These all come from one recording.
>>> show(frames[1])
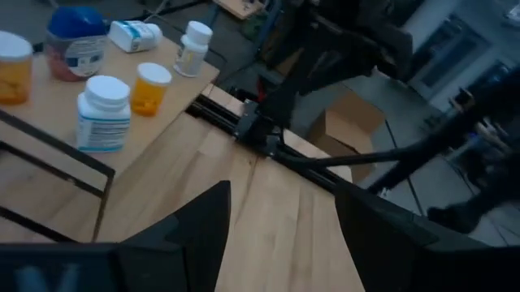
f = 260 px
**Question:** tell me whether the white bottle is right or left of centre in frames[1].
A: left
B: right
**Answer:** A: left

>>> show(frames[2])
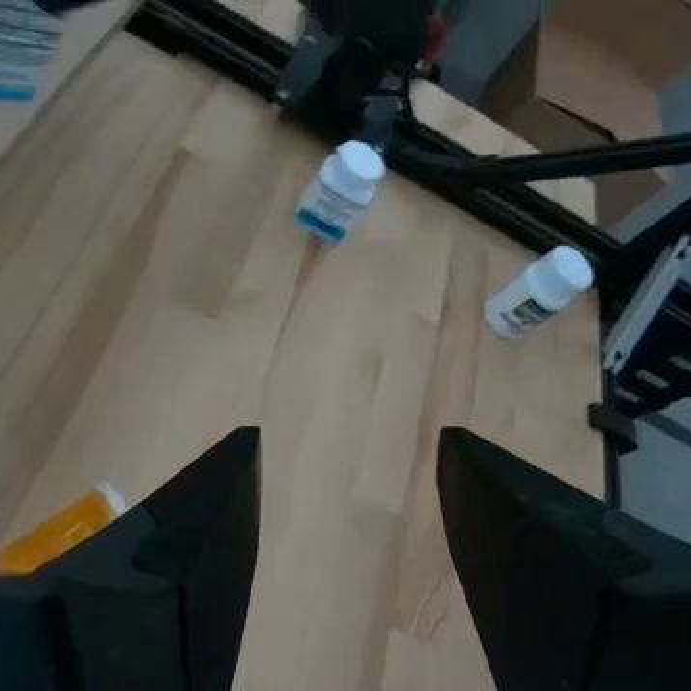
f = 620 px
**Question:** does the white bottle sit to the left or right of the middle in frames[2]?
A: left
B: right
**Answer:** B: right

